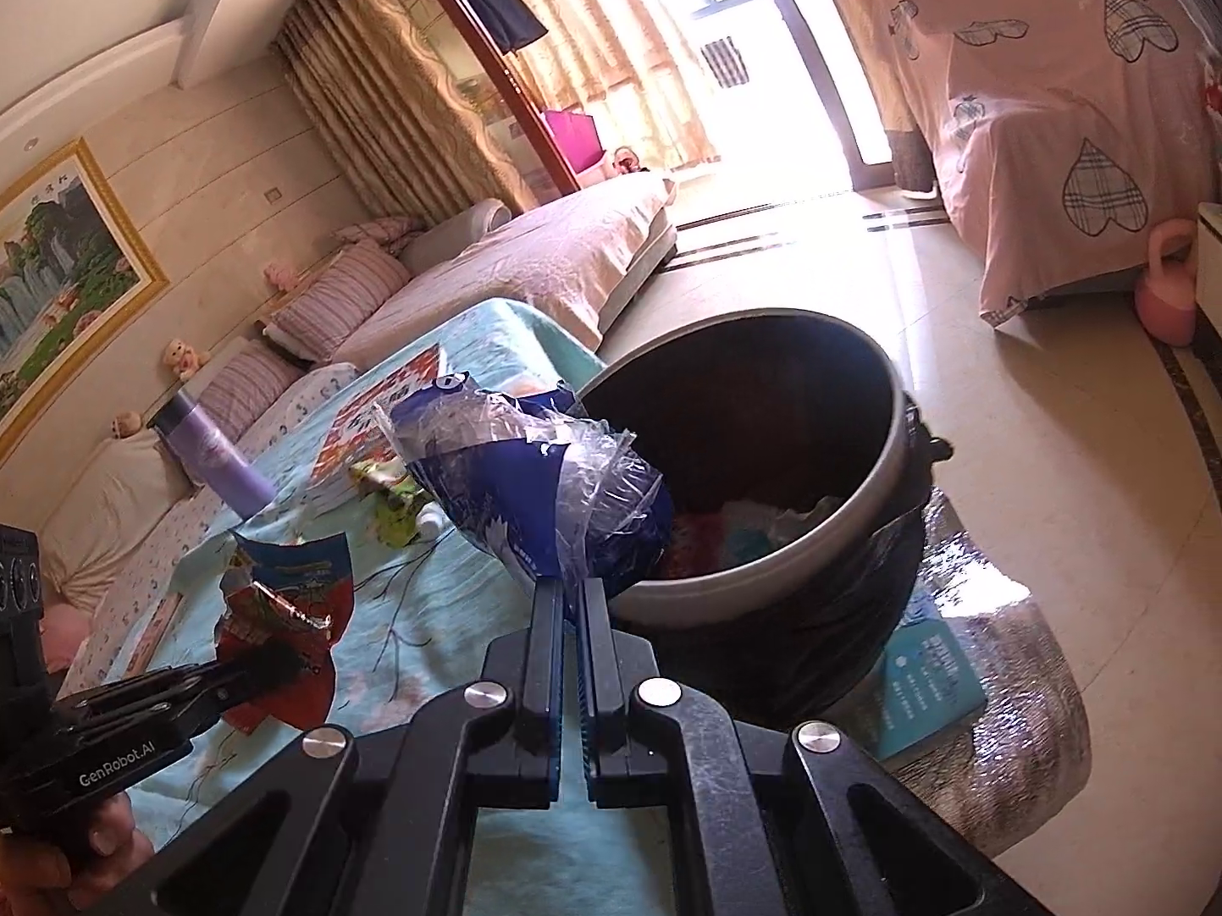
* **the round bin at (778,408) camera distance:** 0.314m.
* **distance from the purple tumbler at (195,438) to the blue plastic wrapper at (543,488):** 0.599m.
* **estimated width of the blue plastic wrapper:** 0.044m.
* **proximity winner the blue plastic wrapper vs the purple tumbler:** The blue plastic wrapper.
